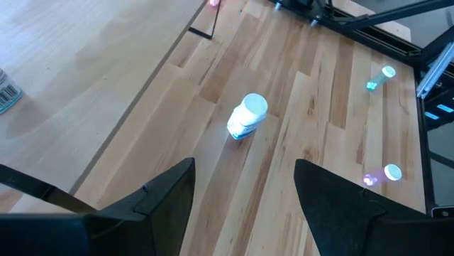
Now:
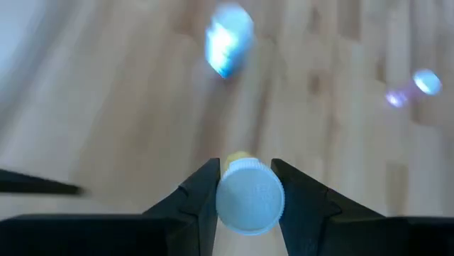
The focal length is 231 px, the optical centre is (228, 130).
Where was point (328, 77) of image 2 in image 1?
[318, 153]
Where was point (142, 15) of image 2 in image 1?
[180, 80]
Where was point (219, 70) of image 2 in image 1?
[233, 134]
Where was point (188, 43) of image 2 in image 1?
[212, 108]
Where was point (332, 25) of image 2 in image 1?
[324, 113]
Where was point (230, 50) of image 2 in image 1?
[248, 124]
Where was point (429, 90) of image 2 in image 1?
[393, 179]
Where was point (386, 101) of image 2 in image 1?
[362, 180]
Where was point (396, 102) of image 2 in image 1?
[369, 182]
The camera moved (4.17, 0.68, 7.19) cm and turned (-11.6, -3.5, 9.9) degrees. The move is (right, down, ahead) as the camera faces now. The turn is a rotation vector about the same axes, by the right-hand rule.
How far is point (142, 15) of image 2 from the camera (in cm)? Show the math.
Match in image 1: (180, 80)
Lens distortion: small
Without the rotation = (180, 80) rotated by (11.6, 3.5, -9.9) degrees = (180, 38)
Disparity in x = 180 - 142 = 38 px
Pixels from centre = 180 - 228 = -48 px
Depth = (focal length · move right - pixels from centre · move ahead) / disparity = (231 · 4.17 - (-48) · 7.19) / 38 = (963.27 - (-345.12)) / 38 = 1308.39 / 38 = 34.4 cm
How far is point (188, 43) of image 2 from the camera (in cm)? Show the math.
Match in image 1: (212, 108)
Lens distortion: small
Without the rotation = (212, 108) rotated by (11.6, 3.5, -9.9) degrees = (218, 62)
Disparity in x = 218 - 188 = 30 px
Pixels from centre = 218 - 228 = -10 px
Depth = (focal length · move right - pixels from centre · move ahead) / disparity = (231 · 4.17 - (-10) · 7.19) / 30 = (963.27 - (-71.9)) / 30 = 1035.17 / 30 = 34.5 cm
